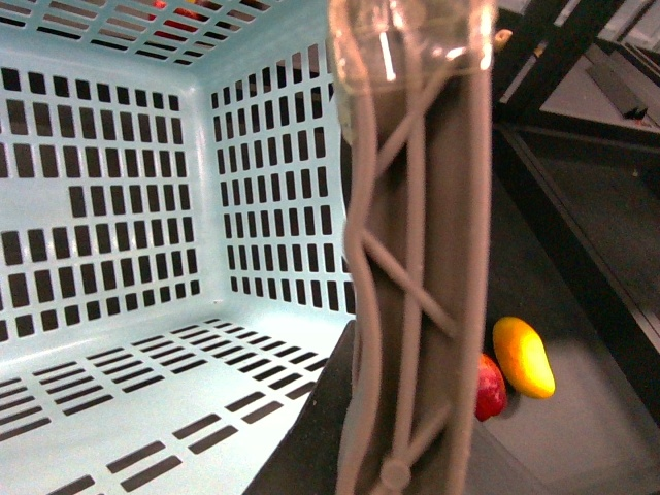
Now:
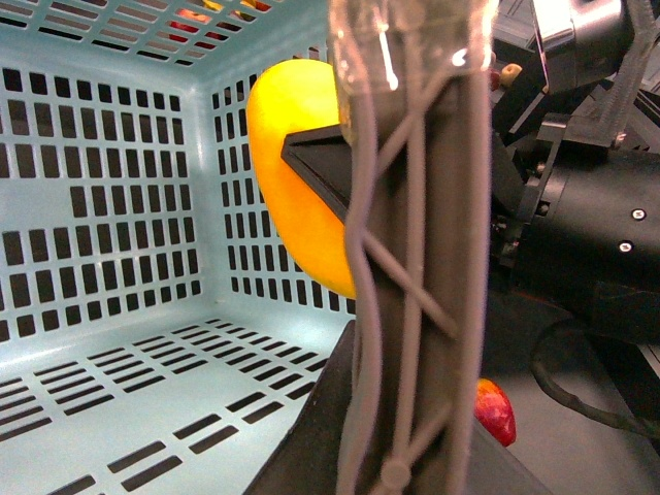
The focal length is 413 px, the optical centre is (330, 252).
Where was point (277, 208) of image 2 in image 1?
moved
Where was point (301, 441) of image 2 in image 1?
on the gripper
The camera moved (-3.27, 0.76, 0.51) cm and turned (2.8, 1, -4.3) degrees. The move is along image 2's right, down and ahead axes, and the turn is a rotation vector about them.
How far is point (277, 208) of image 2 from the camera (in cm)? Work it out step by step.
Same point in image 1: it moved, so can't triangulate
Depth by eye ≈ 15.4 cm
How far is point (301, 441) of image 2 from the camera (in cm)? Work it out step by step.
Same point in image 1: it moves with the camera, so can't triangulate
Depth by eye ≈ 6.4 cm
